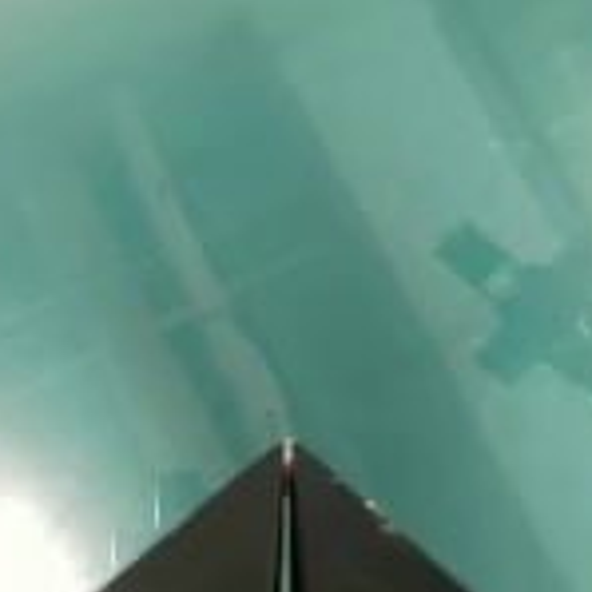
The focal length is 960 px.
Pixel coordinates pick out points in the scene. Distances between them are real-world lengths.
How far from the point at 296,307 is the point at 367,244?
0.052 meters

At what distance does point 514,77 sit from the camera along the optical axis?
21.40 inches

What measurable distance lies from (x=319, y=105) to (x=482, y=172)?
0.317 ft

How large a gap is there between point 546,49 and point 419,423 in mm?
231

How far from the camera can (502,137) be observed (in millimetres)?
532

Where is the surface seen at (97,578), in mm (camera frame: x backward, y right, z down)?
(-455, -95, 135)

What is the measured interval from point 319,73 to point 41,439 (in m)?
0.247

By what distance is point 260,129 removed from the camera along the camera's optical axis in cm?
52.0

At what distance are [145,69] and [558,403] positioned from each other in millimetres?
284

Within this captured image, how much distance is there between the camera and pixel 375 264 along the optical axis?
1.657 ft

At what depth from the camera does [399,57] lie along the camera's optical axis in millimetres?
540

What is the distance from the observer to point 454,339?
0.498 meters

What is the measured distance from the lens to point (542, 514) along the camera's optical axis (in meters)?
0.478

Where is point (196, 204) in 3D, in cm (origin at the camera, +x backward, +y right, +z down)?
(-50.6, -5.2, -4.8)

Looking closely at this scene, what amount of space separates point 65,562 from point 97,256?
0.154 m

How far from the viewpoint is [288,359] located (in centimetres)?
48.8

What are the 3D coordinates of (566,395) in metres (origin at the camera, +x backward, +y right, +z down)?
(-0.495, 0.141, 0.052)

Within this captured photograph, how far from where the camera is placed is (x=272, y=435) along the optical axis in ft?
1.564
